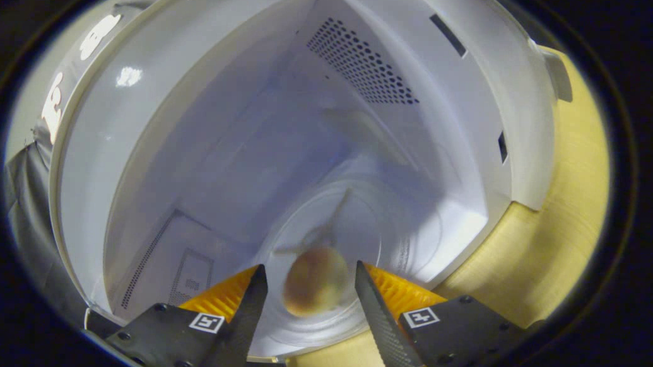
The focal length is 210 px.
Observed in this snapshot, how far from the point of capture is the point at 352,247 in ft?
0.614

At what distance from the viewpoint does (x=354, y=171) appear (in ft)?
0.851

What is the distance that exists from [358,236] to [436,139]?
0.132 meters

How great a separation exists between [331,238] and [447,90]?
19.0 cm

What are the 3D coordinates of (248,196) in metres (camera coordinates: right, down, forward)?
(-0.105, 0.020, 0.261)

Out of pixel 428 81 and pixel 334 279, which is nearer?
pixel 428 81

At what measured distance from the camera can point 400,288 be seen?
9.8 cm

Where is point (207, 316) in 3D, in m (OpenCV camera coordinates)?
(-0.049, 0.066, 0.058)

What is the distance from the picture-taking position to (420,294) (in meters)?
0.088

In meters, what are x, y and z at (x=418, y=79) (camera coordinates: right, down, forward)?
(0.037, -0.045, 0.064)

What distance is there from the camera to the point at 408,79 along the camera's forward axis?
6.8 centimetres

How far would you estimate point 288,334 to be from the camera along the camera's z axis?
140 mm

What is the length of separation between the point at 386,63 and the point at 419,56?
0.018 m

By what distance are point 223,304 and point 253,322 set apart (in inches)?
0.96

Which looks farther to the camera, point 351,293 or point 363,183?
point 363,183

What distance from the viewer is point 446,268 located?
0.396 feet

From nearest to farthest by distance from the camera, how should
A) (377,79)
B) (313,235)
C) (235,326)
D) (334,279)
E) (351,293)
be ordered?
(235,326), (377,79), (351,293), (334,279), (313,235)

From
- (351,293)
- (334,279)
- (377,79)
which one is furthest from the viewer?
(334,279)

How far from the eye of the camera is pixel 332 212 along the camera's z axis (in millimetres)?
238

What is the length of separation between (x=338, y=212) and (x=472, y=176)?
160 millimetres

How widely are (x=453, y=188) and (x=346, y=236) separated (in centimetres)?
11.8

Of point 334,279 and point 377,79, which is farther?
point 334,279

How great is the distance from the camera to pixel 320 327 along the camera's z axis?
0.449 feet
